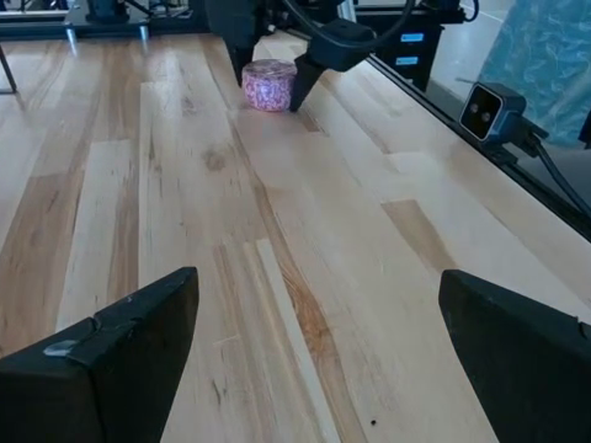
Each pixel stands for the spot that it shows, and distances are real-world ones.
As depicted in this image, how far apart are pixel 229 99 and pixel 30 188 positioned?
23.2 centimetres

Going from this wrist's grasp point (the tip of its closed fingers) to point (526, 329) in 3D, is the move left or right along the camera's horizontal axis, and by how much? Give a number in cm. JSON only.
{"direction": "right", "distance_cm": 3.6}

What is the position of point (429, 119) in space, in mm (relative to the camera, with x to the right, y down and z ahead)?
(148, -113, 446)

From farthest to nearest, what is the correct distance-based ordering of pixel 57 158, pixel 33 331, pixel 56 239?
pixel 57 158, pixel 56 239, pixel 33 331

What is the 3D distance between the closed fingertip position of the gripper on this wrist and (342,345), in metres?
0.121

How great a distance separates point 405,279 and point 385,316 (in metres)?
0.034

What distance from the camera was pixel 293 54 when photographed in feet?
1.945

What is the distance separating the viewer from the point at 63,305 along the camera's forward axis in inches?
8.94

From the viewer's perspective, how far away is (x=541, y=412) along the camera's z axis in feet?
0.236

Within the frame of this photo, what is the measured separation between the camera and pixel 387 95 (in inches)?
19.40

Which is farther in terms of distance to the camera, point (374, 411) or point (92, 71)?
point (92, 71)

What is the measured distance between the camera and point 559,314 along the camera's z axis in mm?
79

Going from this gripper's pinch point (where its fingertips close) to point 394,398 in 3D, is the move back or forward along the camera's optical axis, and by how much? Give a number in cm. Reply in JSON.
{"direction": "forward", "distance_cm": 8.8}

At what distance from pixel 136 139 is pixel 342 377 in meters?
0.294

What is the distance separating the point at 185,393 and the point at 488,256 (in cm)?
21.7

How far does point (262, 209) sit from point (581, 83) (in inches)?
72.86

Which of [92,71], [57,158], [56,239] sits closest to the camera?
[56,239]

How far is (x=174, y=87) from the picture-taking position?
47.6 centimetres

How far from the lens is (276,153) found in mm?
372

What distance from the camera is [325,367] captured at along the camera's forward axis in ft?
0.683

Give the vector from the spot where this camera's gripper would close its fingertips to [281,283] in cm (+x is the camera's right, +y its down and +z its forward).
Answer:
(-1.6, 1.9, 14.1)

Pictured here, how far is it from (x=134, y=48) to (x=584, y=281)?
0.609 m

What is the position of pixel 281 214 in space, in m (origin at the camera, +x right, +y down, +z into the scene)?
(-0.011, -0.005, 0.303)

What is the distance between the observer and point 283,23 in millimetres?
371

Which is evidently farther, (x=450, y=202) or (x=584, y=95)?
(x=584, y=95)

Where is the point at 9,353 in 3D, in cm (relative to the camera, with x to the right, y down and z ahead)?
(-15.0, 6.9, 20.2)

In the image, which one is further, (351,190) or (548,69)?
(548,69)
